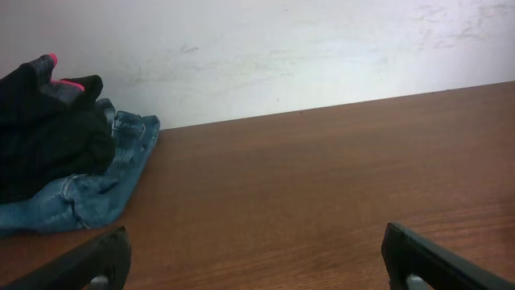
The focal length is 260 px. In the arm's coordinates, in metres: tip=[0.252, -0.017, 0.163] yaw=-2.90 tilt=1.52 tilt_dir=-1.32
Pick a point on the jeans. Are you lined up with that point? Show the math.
Jeans: at (81, 201)
Where the gripper would land, going straight down: below the image
Offset right in the image ≈ -0.240 m
Offset up in the image ≈ 0.189 m
Image right, in the arm's axes = (cos(yaw), sin(yaw)) = (cos(-2.90), sin(-2.90)) = (-0.971, -0.239)
Image up, in the arm's axes = (-sin(yaw), cos(yaw)) = (0.239, -0.971)
Move = offset right × image right + offset up × image up = -0.240 × (-0.971, -0.239) + 0.189 × (0.239, -0.971) = (0.278, -0.126) m
Goal = tip + move = (0.252, -0.017) + (0.278, -0.126) = (0.530, -0.143) m
Distance to move = √(0.278² + (-0.126)²) = 0.305 m
Lined up (within 0.02 m)? 0.305 ≥ 0.02, so no
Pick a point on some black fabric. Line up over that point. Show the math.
Black fabric: at (56, 140)
Where the gripper would land, going straight down: below the image
Offset right in the image ≈ -0.278 m
Offset up in the image ≈ 0.239 m
Image right, in the arm's axes = (cos(yaw), sin(yaw)) = (cos(-2.90), sin(-2.90)) = (-0.971, -0.239)
Image up, in the arm's axes = (-sin(yaw), cos(yaw)) = (0.239, -0.971)
Move = offset right × image right + offset up × image up = -0.278 × (-0.971, -0.239) + 0.239 × (0.239, -0.971) = (0.327, -0.166) m
Goal = tip + move = (0.252, -0.017) + (0.327, -0.166) = (0.579, -0.183) m
Distance to move = √(0.327² + (-0.166)²) = 0.367 m
Lined up to begin with (within 0.02 m)? 0.367 ≥ 0.02, so no
